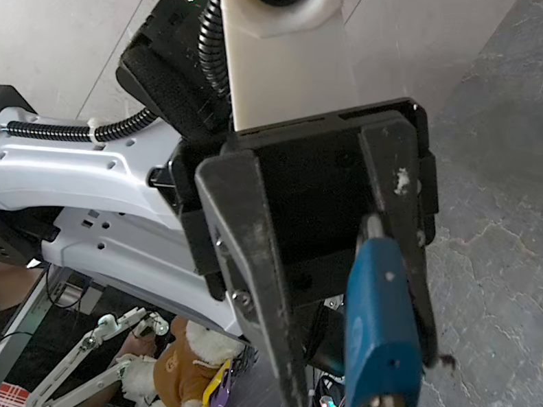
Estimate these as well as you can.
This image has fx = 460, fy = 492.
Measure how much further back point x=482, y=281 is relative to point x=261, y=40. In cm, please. 25.3
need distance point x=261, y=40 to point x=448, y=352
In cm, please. 35.6
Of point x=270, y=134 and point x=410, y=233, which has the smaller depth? point x=410, y=233
